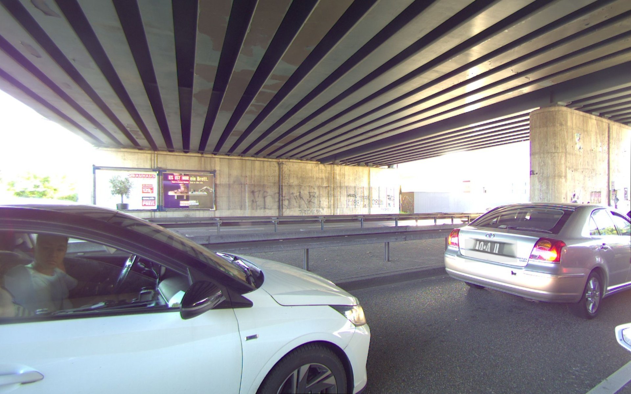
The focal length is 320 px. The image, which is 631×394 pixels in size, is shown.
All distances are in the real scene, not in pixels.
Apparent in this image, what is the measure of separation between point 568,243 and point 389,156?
2652cm

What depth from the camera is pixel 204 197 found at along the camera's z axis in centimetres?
2444

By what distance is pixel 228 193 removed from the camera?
25405 millimetres

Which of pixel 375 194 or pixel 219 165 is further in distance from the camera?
pixel 375 194

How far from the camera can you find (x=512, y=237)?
4200 millimetres

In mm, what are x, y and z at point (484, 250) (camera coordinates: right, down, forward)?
(2279, 669, 4425)

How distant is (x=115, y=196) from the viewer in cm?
2154

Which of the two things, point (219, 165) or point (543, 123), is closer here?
point (543, 123)

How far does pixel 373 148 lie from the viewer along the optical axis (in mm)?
25094

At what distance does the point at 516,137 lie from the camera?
2048 centimetres

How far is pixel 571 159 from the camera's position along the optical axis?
41.3 feet

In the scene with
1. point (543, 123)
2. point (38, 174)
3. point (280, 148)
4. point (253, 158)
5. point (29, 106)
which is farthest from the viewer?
point (38, 174)

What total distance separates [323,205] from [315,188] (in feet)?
5.46

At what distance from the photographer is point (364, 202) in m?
32.3

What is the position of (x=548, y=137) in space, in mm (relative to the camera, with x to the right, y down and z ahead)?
(8657, -2222, 12153)

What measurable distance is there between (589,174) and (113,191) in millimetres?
26100

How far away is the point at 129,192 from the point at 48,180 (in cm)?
3084

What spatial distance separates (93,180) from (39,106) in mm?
8413

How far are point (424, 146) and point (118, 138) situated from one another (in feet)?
68.7

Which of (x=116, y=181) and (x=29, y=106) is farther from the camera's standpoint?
(x=116, y=181)

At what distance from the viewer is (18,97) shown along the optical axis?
12044mm

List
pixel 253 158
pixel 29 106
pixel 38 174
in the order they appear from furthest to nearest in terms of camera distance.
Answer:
pixel 38 174, pixel 253 158, pixel 29 106

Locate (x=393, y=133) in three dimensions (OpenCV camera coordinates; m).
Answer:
(5.22, -4.35, 22.29)
